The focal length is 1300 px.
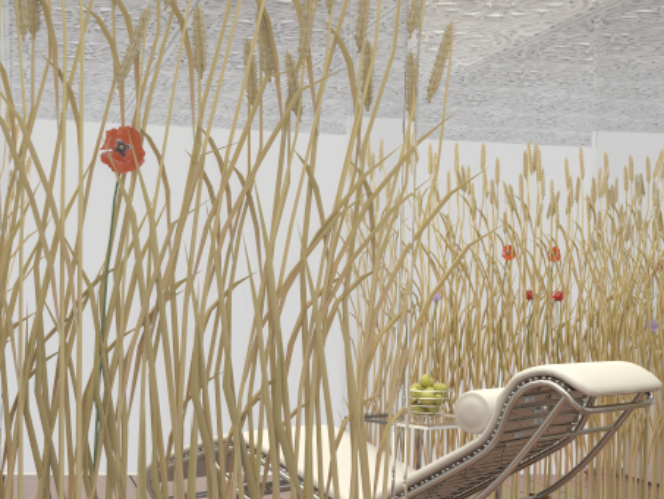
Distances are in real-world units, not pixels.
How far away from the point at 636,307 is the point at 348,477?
4.45 metres

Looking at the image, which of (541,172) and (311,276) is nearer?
(311,276)

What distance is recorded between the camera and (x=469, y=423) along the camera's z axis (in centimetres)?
399

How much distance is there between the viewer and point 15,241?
1.87 metres

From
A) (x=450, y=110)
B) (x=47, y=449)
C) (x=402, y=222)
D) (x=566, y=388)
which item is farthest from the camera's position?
(x=450, y=110)

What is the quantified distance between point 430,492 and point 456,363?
67.8 inches

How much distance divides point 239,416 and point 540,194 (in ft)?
14.2

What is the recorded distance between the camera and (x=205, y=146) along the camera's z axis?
194cm

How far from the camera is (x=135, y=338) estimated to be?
191cm

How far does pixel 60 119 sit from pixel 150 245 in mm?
226

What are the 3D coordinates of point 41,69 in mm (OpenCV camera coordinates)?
(-424, -262, 1884)

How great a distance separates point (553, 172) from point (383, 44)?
4210 millimetres

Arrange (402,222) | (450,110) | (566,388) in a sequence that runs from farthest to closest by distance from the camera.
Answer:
(450,110), (566,388), (402,222)

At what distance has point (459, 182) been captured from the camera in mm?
6004

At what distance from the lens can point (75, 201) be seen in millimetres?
1892

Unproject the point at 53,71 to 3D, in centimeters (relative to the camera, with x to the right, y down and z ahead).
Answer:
(-41, -26, 189)

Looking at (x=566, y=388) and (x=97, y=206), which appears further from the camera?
(x=566, y=388)

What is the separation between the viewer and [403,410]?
2.00m

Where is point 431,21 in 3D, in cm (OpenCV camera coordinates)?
(45, -104, 599)

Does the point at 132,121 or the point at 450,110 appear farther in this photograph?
the point at 450,110

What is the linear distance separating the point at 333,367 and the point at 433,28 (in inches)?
166

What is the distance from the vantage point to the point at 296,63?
1.98 metres

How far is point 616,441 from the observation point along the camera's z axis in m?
6.16
